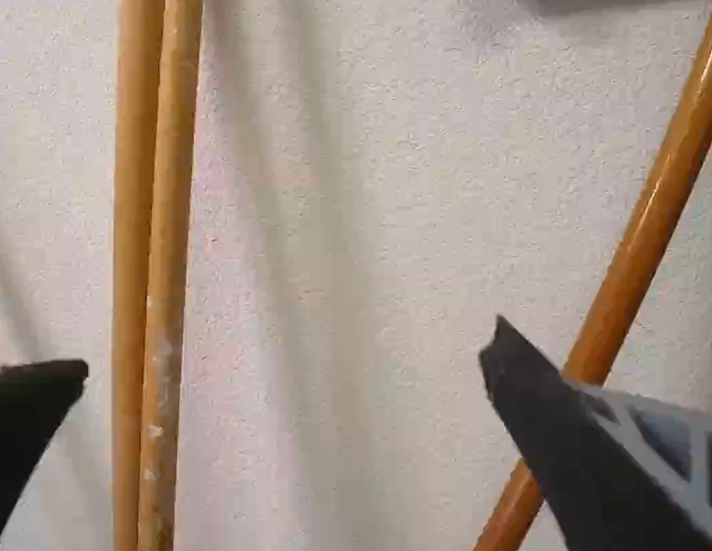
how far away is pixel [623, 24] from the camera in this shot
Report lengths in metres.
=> 0.389 metres
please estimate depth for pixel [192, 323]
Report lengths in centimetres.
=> 54.2 centimetres
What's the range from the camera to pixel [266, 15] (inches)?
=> 17.4 inches
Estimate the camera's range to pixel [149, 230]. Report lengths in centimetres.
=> 42.5 centimetres
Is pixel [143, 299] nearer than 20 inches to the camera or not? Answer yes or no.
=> Yes
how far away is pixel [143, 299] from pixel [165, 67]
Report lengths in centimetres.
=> 15.4 centimetres
